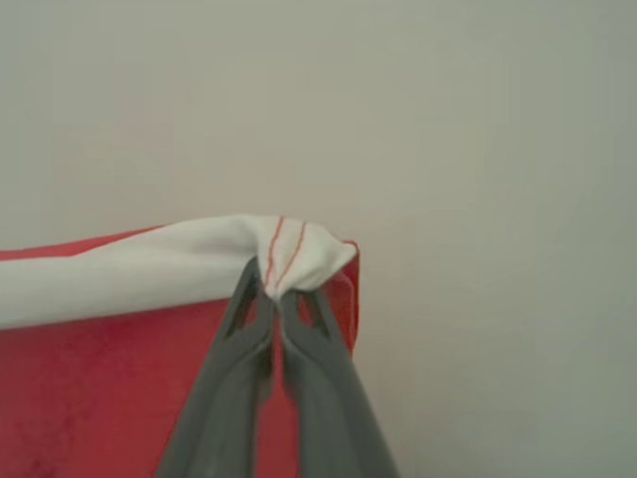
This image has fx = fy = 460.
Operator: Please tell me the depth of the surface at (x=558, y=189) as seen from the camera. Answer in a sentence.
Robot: The photo places the surface at (x=558, y=189) at a depth of 25.4 centimeters.
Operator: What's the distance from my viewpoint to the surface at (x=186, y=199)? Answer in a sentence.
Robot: The surface at (x=186, y=199) lies at roughly 28.4 centimeters from the camera.
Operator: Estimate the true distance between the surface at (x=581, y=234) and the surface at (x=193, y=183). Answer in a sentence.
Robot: Taking depth into account, the surface at (x=581, y=234) and the surface at (x=193, y=183) are 22.4 centimeters apart.
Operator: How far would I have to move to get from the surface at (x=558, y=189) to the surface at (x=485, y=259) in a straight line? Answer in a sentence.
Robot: A straight line from the surface at (x=558, y=189) to the surface at (x=485, y=259) would be 5.2 centimeters long.
